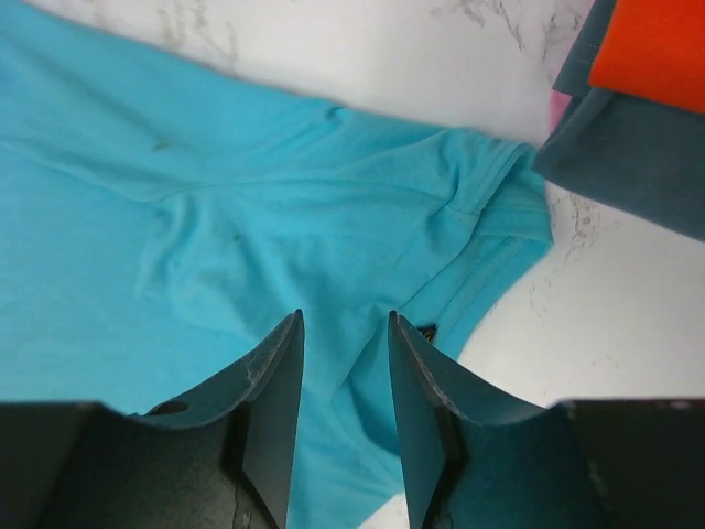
### Depth reading at pixel [446, 185]? Give it in centimeters. Format: JSON
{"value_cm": 26}

### How far away from the viewer does pixel [611, 407] sit? Give it in centimeters. Format: JSON
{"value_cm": 3}

### Do you think pixel [557, 129] or pixel [253, 212] is closer to the camera? Format: JSON
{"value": "pixel [557, 129]"}

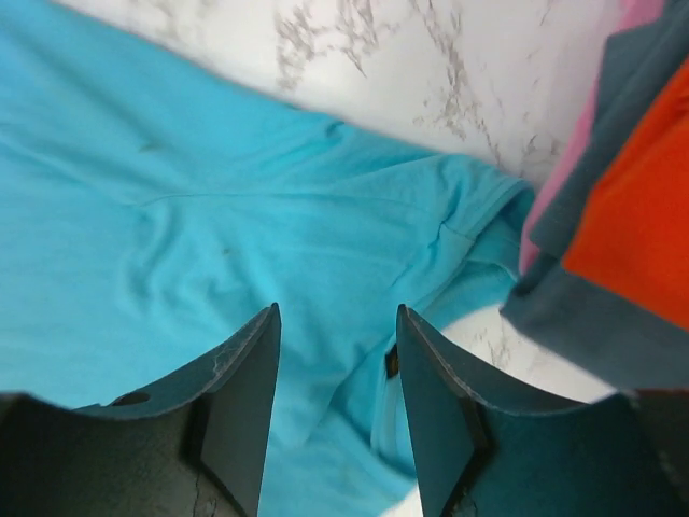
### Depth reading at pixel [290, 176]? Give it in centimeters. Format: JSON
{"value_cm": 26}

### How far away from the viewer does pixel [47, 341] sit? Give it in centimeters. Format: JSON
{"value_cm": 30}

### Do you think pixel [240, 414] or pixel [454, 192] is closer to the camera? Format: JSON
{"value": "pixel [240, 414]"}

